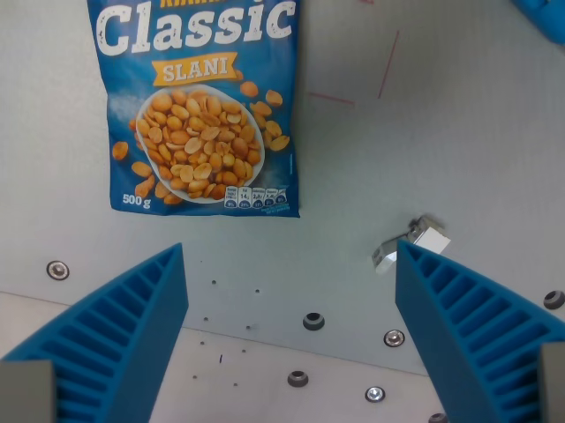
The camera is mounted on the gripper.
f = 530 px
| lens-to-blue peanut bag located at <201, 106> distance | 34.5 centimeters |
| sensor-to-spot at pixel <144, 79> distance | 34.4 centimeters |
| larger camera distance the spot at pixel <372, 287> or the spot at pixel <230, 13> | the spot at pixel <372, 287> |
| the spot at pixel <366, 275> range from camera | 43.5 centimeters |
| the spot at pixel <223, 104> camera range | 34.3 centimeters |
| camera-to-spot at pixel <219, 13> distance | 32.2 centimeters |
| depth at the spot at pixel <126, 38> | 33.4 centimeters |
